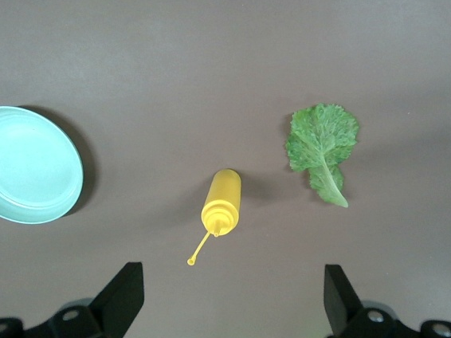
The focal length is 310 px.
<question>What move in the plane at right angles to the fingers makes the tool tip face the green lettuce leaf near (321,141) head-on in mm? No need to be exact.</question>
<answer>115mm right and 50mm up.</answer>
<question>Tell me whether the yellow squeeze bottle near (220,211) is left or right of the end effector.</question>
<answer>Left.</answer>
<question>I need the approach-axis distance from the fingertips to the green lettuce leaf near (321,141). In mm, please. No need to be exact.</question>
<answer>328mm.</answer>
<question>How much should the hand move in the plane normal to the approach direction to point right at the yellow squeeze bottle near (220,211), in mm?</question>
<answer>32mm left and 30mm down.</answer>
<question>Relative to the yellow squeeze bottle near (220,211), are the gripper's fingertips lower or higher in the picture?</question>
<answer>Lower.</answer>
